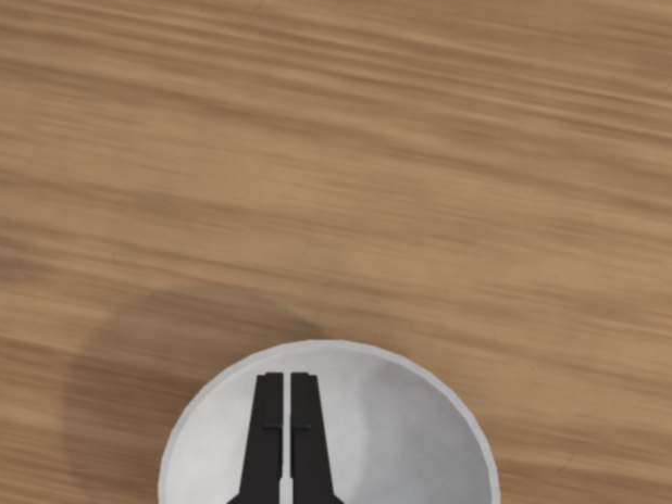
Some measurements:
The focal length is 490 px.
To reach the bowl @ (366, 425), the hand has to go right.
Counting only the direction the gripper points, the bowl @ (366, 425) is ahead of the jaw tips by 4 cm.
